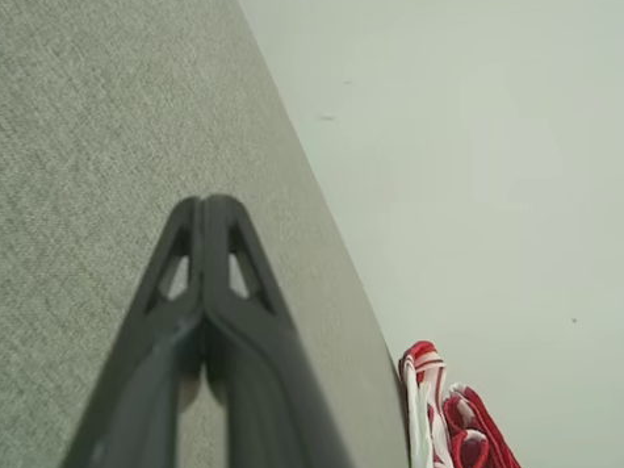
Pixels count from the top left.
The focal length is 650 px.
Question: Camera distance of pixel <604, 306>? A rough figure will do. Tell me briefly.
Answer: 792 mm or so.

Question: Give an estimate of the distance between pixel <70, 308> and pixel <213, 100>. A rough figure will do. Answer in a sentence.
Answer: They're about 146 mm apart.

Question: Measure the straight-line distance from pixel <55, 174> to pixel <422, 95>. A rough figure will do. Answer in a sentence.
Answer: It comes to 487 mm.

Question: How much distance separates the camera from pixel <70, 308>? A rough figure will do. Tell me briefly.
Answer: Close to 166 mm.

